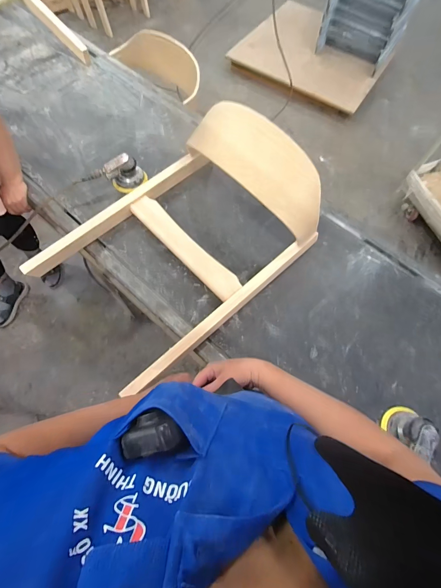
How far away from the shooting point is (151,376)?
713 mm

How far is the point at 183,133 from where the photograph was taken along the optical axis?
44.13 inches

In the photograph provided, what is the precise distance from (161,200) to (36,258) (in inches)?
17.03

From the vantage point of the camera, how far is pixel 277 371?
1.584 ft

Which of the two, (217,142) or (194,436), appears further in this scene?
(217,142)

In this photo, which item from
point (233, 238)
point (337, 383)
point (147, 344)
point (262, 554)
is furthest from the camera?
point (147, 344)

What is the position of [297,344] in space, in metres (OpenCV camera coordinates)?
(0.219, 0.142, 0.817)

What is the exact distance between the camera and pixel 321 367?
79.3cm

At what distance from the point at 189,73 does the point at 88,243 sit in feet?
3.113

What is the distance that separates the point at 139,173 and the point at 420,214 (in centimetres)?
171.8

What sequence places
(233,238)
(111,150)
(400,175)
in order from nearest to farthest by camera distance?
(233,238) → (111,150) → (400,175)

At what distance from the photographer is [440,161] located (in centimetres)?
175.6

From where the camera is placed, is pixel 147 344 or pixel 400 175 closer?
pixel 147 344

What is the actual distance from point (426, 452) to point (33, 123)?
1609 mm

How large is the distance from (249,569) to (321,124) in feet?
8.031

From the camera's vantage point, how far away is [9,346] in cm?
154.4

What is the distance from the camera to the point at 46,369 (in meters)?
1.490

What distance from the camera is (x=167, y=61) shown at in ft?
4.287

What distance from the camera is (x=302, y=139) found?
6.957 feet

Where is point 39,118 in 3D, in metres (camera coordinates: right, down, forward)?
(-0.695, -0.675, 1.106)

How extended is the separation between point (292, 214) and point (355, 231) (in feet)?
1.169

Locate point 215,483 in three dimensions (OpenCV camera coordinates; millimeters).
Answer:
(-3, 144, 219)

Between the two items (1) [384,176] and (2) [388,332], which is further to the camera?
(1) [384,176]
